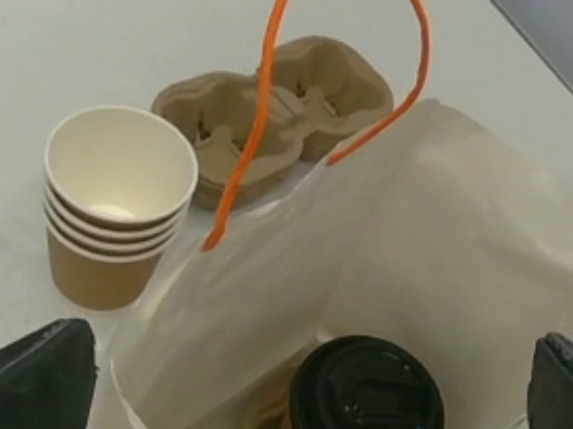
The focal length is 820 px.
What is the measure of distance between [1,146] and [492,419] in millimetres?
423

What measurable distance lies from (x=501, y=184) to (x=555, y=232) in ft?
0.112

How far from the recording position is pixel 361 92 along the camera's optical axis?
28.55 inches

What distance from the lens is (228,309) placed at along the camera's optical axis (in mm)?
382

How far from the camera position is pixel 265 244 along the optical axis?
355 millimetres

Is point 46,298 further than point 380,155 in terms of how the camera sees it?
Yes

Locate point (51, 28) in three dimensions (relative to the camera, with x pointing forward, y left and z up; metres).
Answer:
(0.733, 0.204, 0.162)

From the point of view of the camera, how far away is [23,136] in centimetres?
65.1

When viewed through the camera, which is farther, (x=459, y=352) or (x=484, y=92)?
(x=484, y=92)

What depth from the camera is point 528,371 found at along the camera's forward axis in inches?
15.70

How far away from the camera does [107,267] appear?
1.654 feet

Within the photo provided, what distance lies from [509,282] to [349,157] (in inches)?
4.39

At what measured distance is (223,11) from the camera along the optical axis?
2.667 ft

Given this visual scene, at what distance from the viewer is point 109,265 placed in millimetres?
501

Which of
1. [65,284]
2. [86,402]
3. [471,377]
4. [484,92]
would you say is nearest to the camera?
[86,402]

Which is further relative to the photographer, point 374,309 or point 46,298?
point 46,298

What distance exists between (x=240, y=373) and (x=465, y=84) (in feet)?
1.559

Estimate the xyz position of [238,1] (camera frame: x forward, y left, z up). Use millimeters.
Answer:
(828, 47, 212)

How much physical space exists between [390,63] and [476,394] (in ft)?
1.524

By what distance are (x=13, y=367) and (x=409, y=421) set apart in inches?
13.96

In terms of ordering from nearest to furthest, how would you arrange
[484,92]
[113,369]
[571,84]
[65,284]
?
[113,369] → [65,284] → [484,92] → [571,84]

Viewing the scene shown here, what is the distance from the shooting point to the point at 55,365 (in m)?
0.132

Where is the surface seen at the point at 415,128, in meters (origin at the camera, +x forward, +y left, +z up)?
(0.390, -0.062, 0.041)
